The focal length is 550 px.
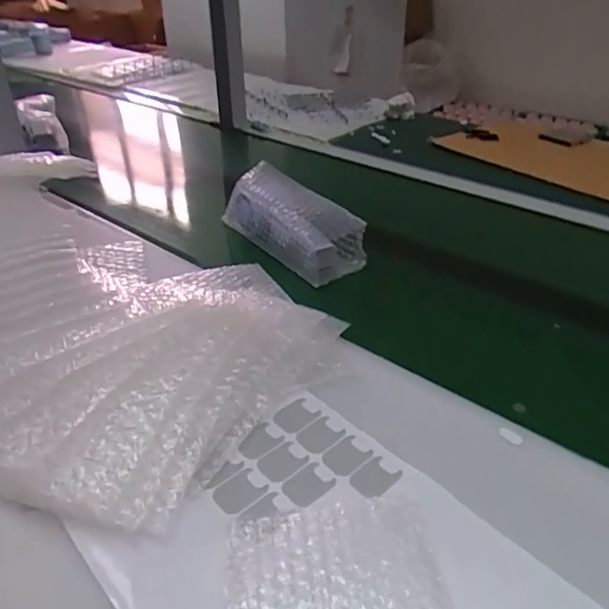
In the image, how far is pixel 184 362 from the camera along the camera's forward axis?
405 mm

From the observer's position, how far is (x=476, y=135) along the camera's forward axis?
993 mm

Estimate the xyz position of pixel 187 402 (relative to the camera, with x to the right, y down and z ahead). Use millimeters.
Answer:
(-81, 68, 385)

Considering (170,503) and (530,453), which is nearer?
(170,503)

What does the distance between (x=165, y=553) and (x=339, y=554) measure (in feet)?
0.333

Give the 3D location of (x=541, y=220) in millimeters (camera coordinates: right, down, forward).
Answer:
(389, -138, 908)

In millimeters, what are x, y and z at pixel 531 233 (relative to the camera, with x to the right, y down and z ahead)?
(382, -119, 932)

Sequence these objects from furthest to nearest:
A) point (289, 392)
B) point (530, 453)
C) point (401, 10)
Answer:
point (401, 10), point (289, 392), point (530, 453)

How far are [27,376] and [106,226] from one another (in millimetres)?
380

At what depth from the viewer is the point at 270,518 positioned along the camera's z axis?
1.129 feet

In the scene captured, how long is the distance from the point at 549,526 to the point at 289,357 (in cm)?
22.0

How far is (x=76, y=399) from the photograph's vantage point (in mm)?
377

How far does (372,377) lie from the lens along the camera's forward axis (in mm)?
460

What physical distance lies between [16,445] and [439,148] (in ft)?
2.728

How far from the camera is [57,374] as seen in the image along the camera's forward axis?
39.5cm

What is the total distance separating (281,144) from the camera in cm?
105.5

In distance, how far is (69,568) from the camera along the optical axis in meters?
0.317

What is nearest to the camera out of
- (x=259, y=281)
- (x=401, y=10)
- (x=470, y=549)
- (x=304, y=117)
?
(x=470, y=549)

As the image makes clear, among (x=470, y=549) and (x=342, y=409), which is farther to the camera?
(x=342, y=409)

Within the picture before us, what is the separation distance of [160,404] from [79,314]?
127 mm

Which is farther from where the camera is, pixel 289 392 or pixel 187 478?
pixel 289 392

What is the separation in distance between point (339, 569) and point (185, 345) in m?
0.193

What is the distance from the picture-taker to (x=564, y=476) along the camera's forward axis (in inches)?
15.04
